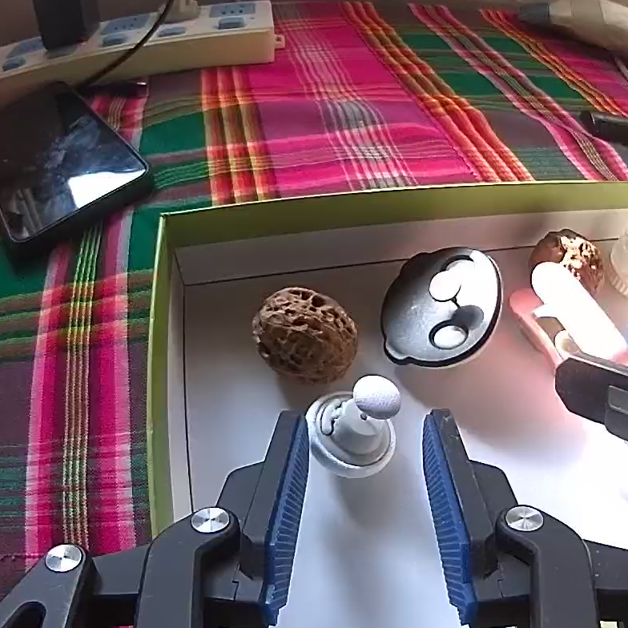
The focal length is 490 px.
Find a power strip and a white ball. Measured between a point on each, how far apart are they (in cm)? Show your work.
Power strip: at (123, 46), depth ≈ 27.0 cm
White ball: at (377, 393), depth ≈ 11.7 cm
Difference across the image ≈ 25.2 cm
Depth difference = 27.0 - 11.7 = 15.3 cm
Total distance = sqrt(difference across the image^2 + depth difference^2) = sqrt(25.2^2 + 15.3^2) = 29.5 cm
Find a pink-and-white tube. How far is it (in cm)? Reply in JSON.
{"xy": [572, 307], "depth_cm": 15.2}
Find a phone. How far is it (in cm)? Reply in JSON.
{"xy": [60, 159], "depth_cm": 20.9}
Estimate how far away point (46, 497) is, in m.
0.12
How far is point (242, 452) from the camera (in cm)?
13.7
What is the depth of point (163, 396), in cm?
12.0
